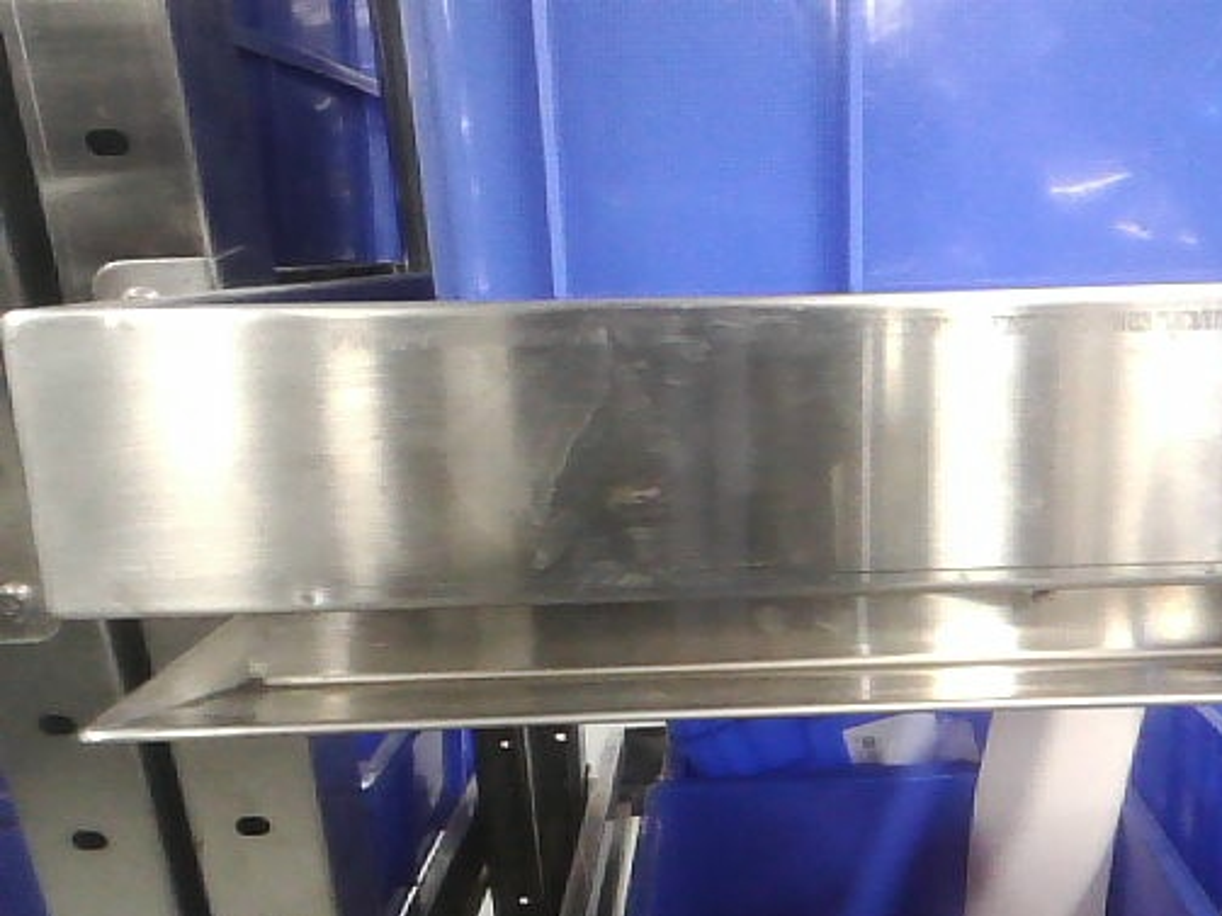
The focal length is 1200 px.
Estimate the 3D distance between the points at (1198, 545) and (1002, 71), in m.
0.117
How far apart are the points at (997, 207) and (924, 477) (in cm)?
6.4
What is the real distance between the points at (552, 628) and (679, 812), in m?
0.603
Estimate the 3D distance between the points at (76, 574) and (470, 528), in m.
0.090
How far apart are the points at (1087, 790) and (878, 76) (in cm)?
66.5
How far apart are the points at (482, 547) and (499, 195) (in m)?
0.079
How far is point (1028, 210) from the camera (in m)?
0.275
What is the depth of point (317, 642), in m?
0.309
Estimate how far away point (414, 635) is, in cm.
30.8
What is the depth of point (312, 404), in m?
0.264
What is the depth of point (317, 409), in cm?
26.5
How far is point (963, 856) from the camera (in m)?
0.897
